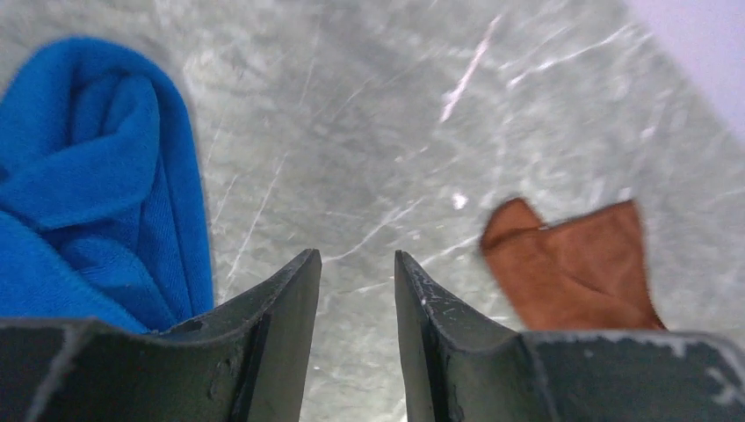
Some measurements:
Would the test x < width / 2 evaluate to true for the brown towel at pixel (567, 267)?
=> No
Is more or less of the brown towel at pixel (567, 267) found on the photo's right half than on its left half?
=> More
